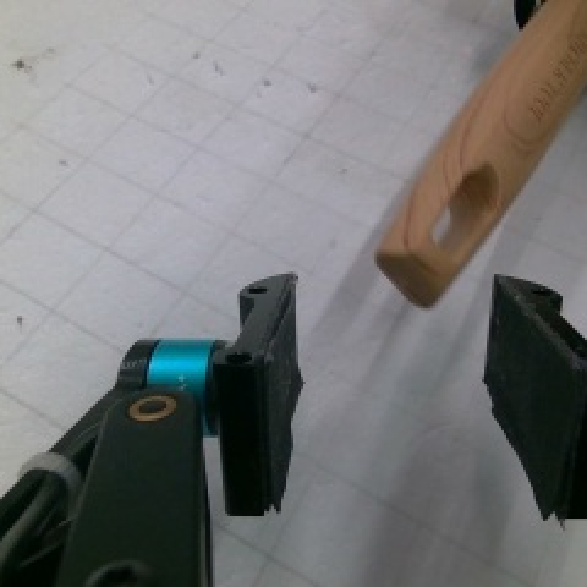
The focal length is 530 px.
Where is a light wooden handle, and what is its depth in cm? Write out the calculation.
Location: (505, 125)
Endpoints: (460, 115), (535, 166)
Apparent span = √((535 - 460)² + (166 - 115)²) = 91 px
Actual span ≈ 1.8 cm
Depth = focal length · actual span / apparent span = 530 · 1.8 / 91 = 10.5 cm
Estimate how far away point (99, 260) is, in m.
0.132
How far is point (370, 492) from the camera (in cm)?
11.0
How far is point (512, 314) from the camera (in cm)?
8.5
